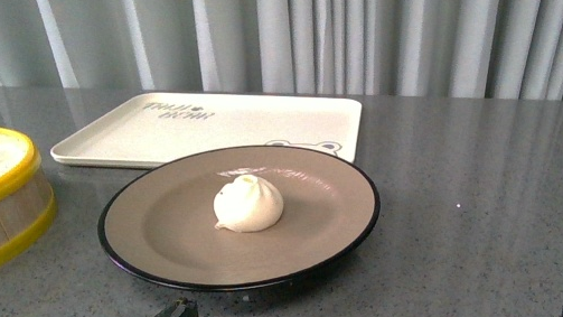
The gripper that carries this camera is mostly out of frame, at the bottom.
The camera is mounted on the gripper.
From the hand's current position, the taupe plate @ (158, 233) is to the left.
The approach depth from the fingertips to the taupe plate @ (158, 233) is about 227 millimeters.
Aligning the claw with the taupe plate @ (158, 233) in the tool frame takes 151 millimeters left and 126 millimeters down.
